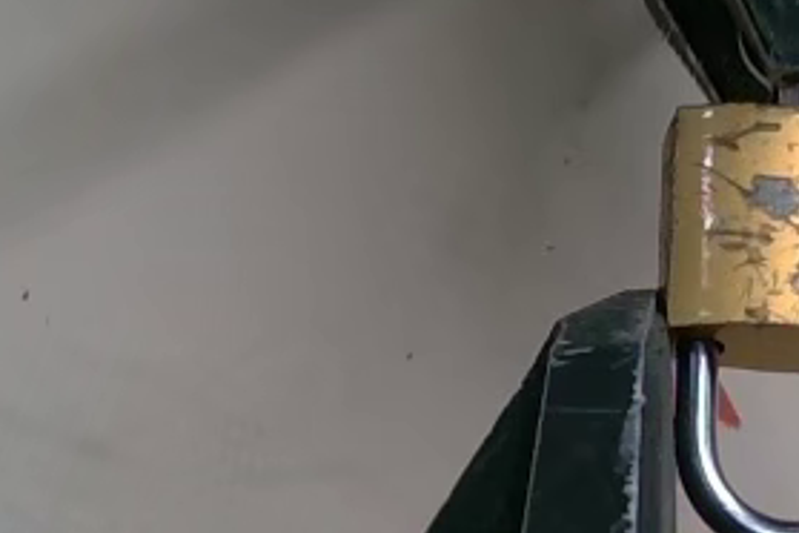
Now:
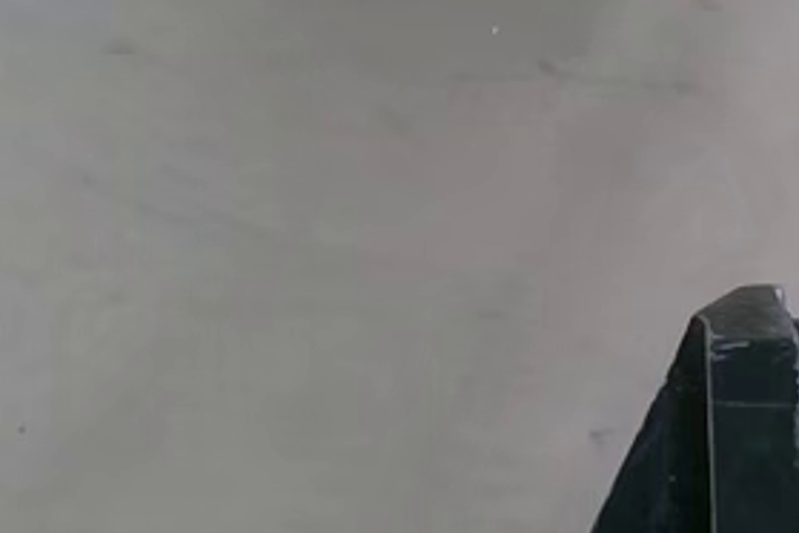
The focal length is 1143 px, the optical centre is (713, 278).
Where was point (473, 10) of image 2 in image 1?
[471, 419]
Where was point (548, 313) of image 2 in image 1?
out of view
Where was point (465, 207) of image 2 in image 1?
out of view
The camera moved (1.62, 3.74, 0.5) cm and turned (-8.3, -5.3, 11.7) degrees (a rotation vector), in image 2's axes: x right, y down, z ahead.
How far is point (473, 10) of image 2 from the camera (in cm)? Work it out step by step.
Same point in image 1: (471, 419)
Lens distortion: small
Corrected for the turn = (471, 419) rotated by (8.3, 5.3, -11.7) degrees = (597, 287)
Shift in y = 287 - 10 = 277 px
Pixels from centre = 287 - 278 = 9 px
Depth = (focal length · move down - pixels from centre · move ahead) / shift = (1143 · 3.74 - 9 · 0.5) / 277 = (4274.82 - 4.5) / 277 = 4270.32 / 277 = 15.4 cm
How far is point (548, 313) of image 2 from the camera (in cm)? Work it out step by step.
Same point in image 1: out of view, so can't triangulate
Estimated depth ≈ 14.0 cm
